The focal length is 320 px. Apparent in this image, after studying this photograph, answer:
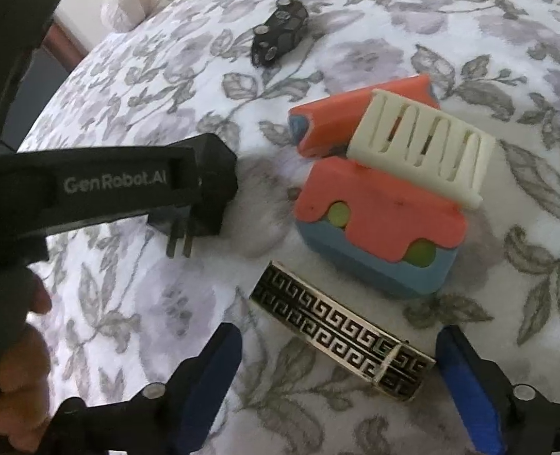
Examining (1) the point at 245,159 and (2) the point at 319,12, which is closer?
(1) the point at 245,159

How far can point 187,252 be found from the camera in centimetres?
17.1

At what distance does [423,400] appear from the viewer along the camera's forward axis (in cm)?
10.4

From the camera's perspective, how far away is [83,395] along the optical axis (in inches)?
6.96

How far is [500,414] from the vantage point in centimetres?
5.4

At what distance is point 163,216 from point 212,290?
1.93 inches

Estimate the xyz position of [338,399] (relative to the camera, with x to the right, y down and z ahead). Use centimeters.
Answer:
(2.2, 7.2, 11.8)

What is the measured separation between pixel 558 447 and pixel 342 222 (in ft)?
0.37

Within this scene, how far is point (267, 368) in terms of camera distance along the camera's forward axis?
0.14 meters

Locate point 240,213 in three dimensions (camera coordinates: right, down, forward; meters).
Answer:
(-0.022, -0.008, 0.176)

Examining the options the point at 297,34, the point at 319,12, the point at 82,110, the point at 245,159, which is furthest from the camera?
the point at 82,110

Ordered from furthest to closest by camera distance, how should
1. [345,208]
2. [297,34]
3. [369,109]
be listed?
[297,34]
[345,208]
[369,109]

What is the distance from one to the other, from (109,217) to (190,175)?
35 millimetres

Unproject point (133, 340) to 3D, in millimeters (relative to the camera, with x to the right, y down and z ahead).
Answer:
(-93, 67, 174)

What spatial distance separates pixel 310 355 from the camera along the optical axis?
130 mm

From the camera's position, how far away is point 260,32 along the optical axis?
0.660ft

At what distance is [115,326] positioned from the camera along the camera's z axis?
18.5 centimetres

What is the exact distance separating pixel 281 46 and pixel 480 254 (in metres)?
0.20

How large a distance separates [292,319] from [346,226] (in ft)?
0.14

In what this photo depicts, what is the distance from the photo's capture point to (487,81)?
0.485 ft

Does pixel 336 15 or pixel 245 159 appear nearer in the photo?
pixel 245 159

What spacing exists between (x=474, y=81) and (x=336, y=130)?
0.338ft

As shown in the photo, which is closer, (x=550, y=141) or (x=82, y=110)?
(x=550, y=141)
